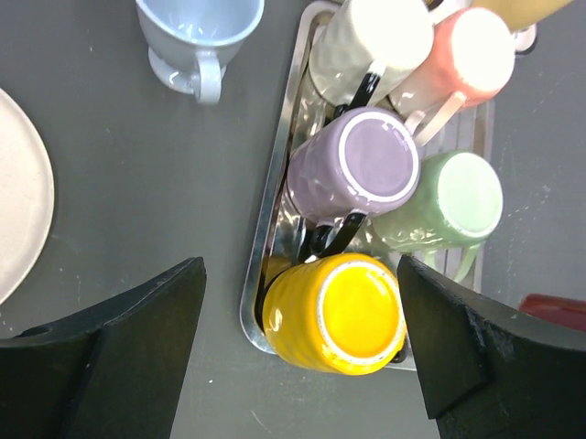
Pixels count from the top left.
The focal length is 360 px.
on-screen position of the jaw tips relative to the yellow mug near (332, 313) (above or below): above
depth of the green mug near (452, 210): 285 millimeters
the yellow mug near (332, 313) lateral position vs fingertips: 22 millimeters to the right
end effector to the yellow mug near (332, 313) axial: 23 millimeters
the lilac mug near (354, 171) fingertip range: 130 millimeters
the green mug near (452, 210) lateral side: right
